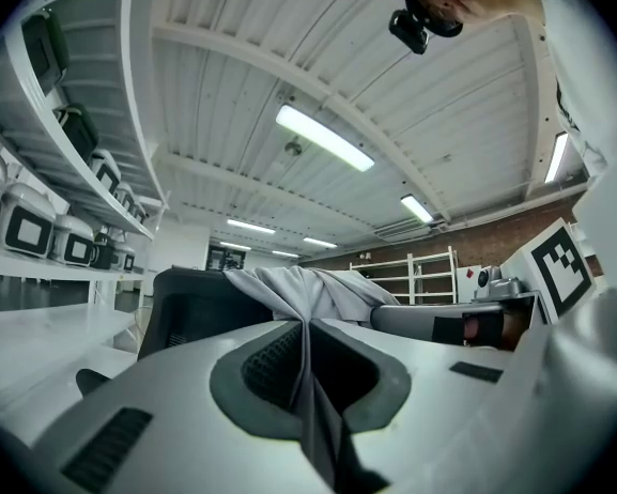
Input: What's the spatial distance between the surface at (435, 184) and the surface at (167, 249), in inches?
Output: About 252.1 inches, straight-line.
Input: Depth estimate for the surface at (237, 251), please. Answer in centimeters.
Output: About 454.0 centimeters.
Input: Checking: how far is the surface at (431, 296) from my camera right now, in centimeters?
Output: It's 326.0 centimeters away.
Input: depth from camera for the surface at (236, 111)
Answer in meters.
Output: Maybe 1.369 meters.
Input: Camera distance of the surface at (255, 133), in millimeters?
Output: Estimated at 1681 millimeters.
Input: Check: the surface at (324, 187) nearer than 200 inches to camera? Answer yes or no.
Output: yes
